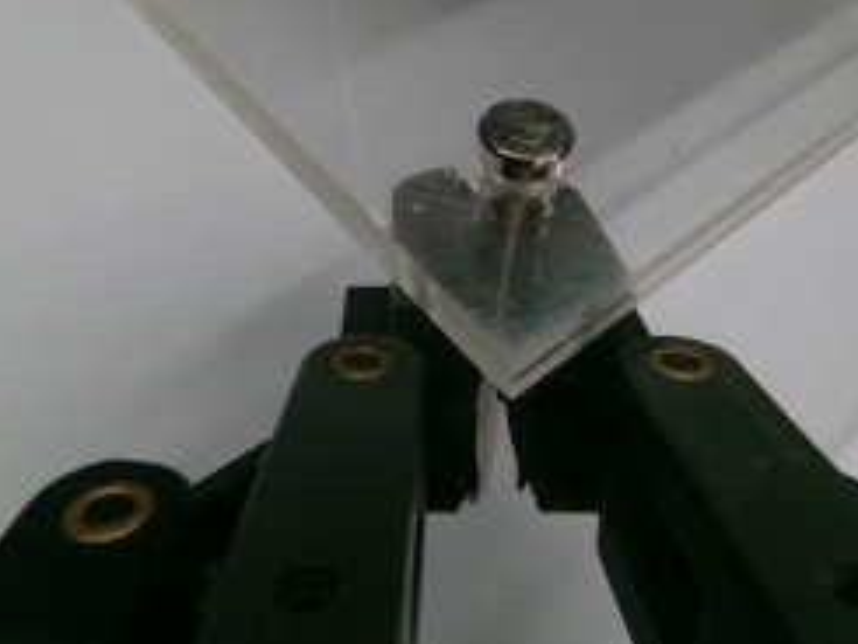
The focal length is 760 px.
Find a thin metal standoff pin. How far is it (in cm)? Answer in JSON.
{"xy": [527, 134], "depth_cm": 8.1}
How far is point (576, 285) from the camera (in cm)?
8.1
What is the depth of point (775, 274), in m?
0.147
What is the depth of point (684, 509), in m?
0.060
